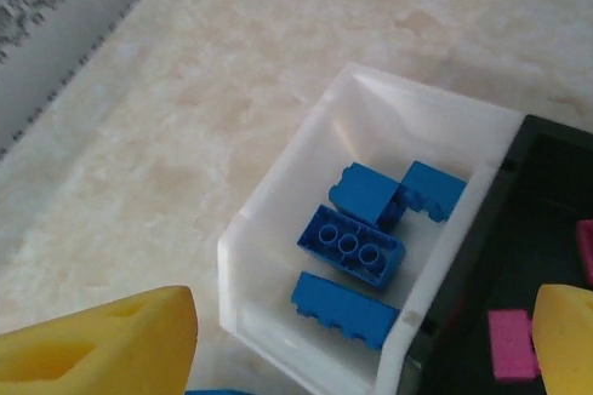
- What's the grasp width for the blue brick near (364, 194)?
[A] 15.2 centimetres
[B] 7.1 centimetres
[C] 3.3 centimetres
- [C]
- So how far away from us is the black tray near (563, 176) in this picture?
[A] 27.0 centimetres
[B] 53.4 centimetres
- [A]
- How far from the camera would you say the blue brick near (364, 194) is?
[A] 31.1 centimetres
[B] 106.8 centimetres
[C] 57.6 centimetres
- [A]
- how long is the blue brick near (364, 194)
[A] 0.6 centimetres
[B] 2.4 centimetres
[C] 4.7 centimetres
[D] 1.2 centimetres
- [C]
